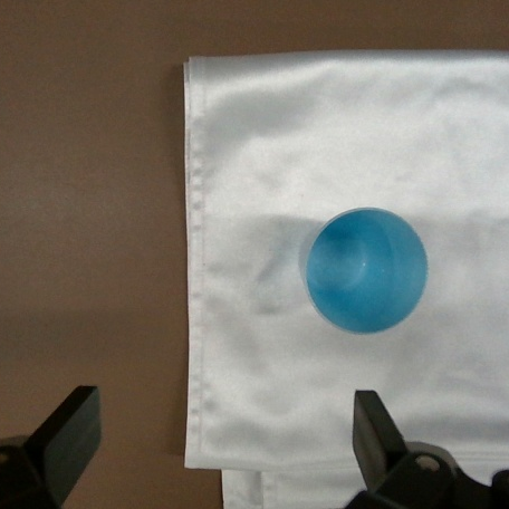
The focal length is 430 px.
Fingers closer to the blue cup or the shiny white cloth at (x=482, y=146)?
the blue cup
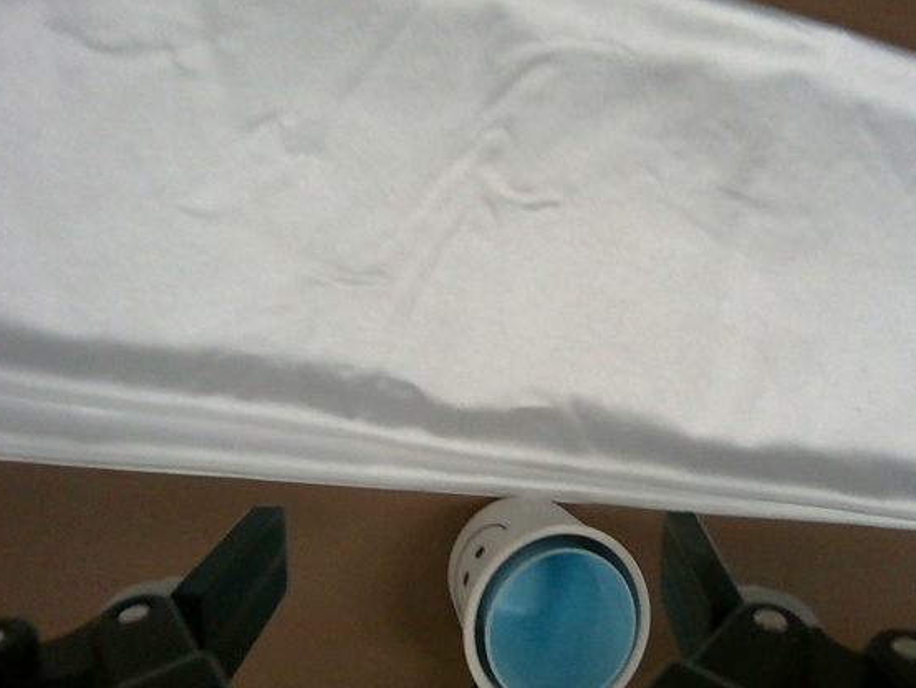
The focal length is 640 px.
Fingers closer to the shiny white cloth at (x=380, y=191) or the blue cup?
the blue cup
